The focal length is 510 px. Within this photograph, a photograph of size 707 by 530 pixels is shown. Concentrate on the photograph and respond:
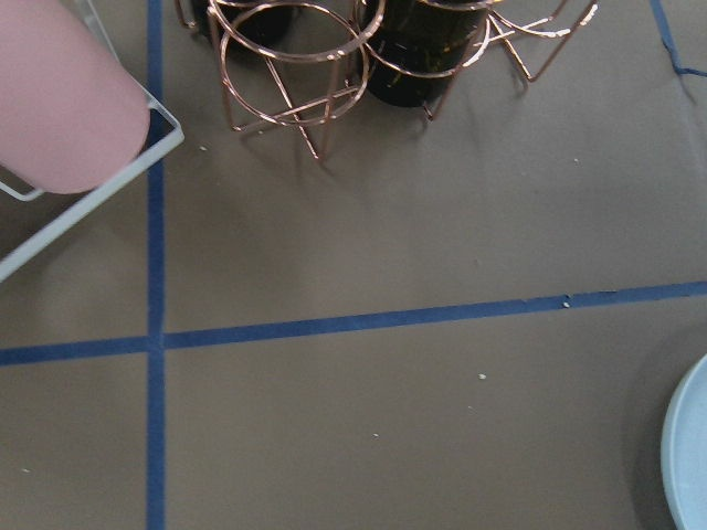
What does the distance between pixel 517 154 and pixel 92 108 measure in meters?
0.275

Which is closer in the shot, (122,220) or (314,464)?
(314,464)

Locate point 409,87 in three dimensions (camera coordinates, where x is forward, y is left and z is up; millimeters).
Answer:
(344, -37, 121)

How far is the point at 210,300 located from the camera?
0.317 meters

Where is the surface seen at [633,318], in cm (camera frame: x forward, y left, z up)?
(34.9, -19.0, -3.4)

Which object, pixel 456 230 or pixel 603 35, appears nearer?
pixel 456 230

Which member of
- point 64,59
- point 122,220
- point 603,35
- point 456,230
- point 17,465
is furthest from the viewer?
point 603,35

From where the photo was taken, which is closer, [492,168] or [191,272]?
[191,272]

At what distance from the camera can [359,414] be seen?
1.017ft

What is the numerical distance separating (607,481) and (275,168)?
0.291m

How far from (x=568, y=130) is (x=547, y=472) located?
24.1 centimetres

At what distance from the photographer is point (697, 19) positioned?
16.83 inches

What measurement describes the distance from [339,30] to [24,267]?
10.46 inches

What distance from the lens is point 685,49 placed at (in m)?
0.418

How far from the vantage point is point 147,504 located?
0.283 meters

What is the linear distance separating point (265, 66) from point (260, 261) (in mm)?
143

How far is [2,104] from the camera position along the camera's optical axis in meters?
0.197

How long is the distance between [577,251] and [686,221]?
0.093 meters

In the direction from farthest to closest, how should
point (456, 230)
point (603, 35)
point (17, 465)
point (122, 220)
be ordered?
point (603, 35)
point (456, 230)
point (122, 220)
point (17, 465)

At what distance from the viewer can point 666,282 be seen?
0.359 m

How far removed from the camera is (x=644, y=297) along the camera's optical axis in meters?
0.354

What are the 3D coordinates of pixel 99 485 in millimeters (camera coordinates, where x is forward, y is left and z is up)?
(283, 140, -120)

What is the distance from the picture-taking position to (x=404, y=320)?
1.079 feet
